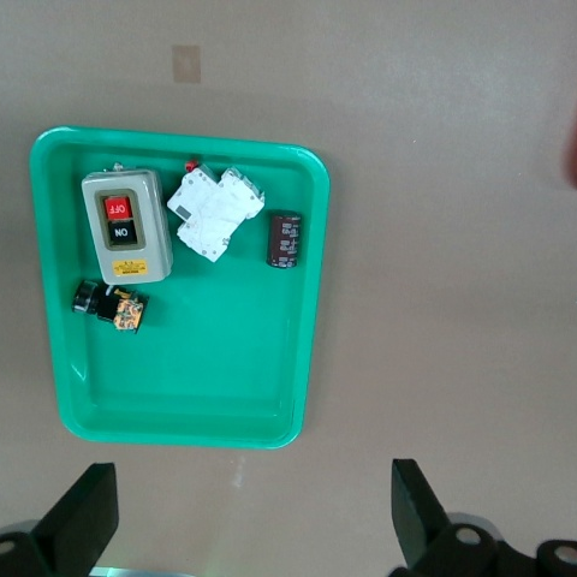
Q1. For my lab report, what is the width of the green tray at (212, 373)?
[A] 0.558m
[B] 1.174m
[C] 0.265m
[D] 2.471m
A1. C

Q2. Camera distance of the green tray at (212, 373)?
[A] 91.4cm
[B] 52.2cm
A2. B

